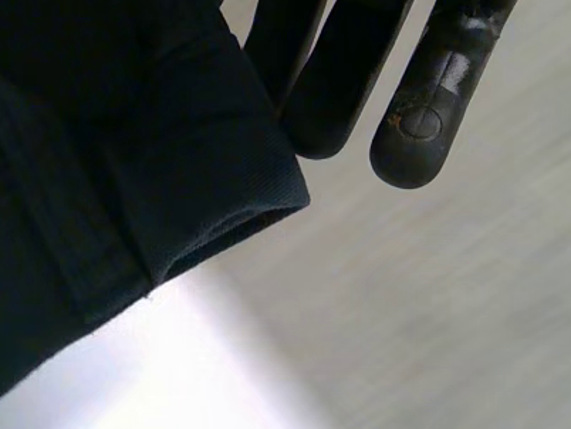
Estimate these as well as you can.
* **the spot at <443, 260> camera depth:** 57 cm.
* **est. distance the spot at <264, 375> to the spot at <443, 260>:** 22 cm.
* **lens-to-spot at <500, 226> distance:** 56 cm.
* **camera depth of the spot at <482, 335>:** 58 cm.
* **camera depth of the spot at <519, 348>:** 57 cm.
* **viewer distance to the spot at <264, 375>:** 60 cm.
